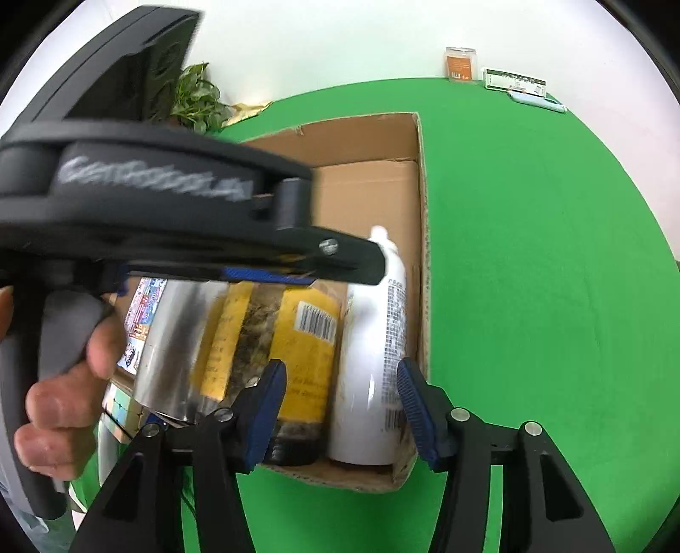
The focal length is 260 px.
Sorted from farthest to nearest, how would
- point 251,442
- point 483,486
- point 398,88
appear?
point 398,88 → point 251,442 → point 483,486

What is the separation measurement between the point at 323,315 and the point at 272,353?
41 millimetres

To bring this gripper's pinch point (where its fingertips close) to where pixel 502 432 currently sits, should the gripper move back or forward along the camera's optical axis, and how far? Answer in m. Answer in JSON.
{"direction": "back", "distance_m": 0.060}

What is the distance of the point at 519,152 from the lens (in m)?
0.279

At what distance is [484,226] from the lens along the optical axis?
0.235m

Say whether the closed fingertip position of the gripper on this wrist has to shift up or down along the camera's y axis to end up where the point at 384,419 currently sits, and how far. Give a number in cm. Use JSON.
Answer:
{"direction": "down", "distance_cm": 2.6}

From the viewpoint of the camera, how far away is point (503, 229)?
8.95 inches

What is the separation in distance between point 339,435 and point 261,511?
129 mm

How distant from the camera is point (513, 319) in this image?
0.185 metres

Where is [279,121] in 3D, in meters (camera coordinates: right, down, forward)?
(-0.150, -0.424, 0.524)

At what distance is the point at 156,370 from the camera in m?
0.155

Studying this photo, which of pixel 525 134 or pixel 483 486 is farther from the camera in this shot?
pixel 525 134

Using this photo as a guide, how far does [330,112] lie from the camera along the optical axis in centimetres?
46.9

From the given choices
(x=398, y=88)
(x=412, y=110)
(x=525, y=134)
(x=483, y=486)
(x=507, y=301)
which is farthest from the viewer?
(x=398, y=88)

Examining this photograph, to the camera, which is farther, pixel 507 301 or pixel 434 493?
pixel 507 301

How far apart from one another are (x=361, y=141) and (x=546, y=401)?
32.9cm

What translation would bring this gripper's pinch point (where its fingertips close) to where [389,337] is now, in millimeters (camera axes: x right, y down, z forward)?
(25, -13, 14)

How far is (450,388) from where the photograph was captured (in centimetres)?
17.7

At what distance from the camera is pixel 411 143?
265mm

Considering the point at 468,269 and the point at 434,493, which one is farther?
the point at 468,269

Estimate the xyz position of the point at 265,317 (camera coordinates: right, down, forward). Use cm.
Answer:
(-4.4, 1.3, 14.9)

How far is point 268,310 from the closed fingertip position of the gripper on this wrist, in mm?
56

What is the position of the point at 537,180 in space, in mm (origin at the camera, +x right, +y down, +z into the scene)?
(258, -152, 247)

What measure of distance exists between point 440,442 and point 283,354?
0.098 m

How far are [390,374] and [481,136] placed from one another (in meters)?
0.393

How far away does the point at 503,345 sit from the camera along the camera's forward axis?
179mm

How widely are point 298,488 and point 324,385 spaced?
103mm
